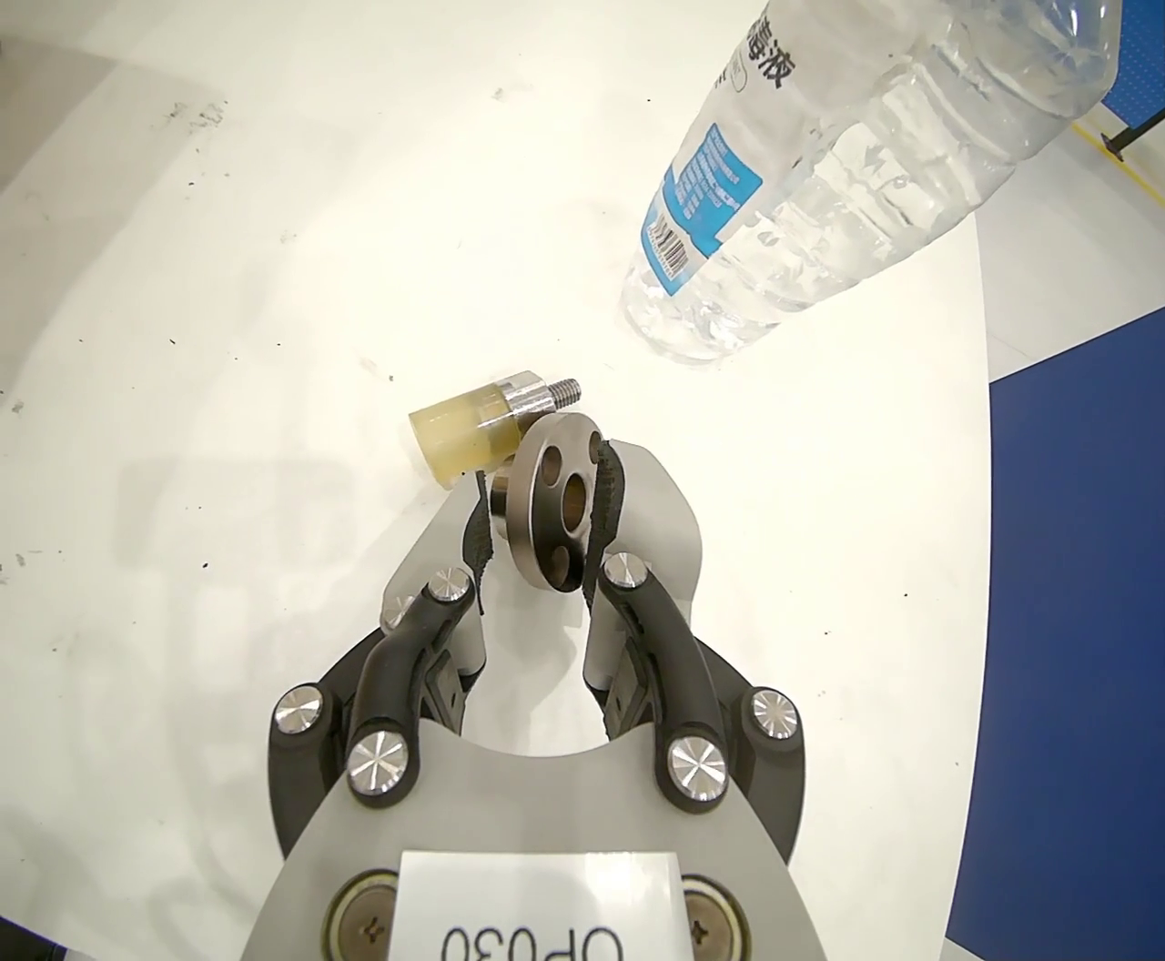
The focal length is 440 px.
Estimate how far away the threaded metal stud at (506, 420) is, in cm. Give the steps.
Actual size ≈ 6.0 cm
Opposite edges: (422, 453), (580, 393)
Size in pixels = √((580 - 422)² + (453 - 393)²) = 169 px
Distance from the camera = focal length · actual size / size in pixels = 440 · 6.0 / 169 = 15.6 cm
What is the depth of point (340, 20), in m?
0.21
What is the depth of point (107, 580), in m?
0.14
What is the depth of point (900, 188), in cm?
9.8
